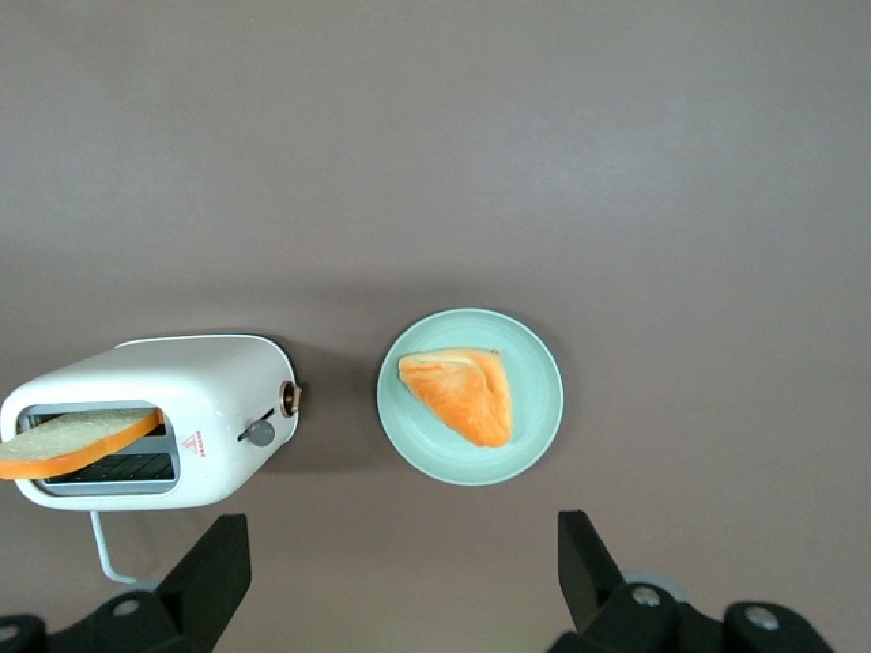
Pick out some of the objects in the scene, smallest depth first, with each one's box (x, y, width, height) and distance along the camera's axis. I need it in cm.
- bread slice: [0, 409, 163, 70], 41.5 cm
- white toaster: [0, 335, 299, 177], 45.7 cm
- bread slice: [399, 348, 113, 100], 53.6 cm
- light green plate: [377, 309, 186, 177], 59.4 cm

